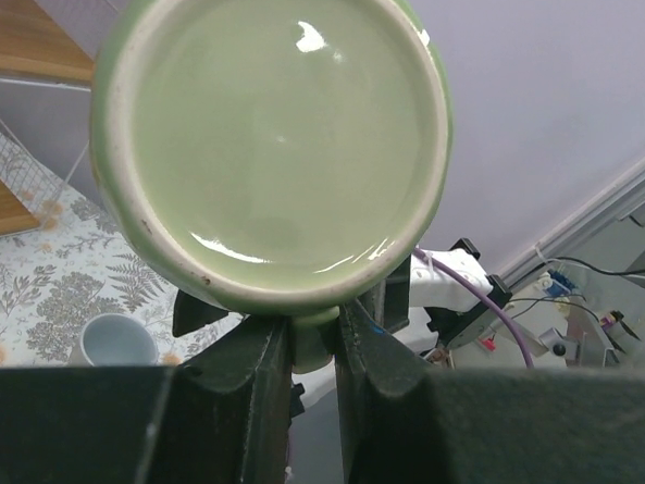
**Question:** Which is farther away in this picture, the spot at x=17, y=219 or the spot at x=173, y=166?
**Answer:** spot at x=17, y=219

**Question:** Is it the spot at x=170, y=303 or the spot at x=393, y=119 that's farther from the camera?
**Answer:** spot at x=170, y=303

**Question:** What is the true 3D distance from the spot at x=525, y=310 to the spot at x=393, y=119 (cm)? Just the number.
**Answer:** 86.8

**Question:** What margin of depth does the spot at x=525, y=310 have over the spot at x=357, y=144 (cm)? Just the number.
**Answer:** 75.9

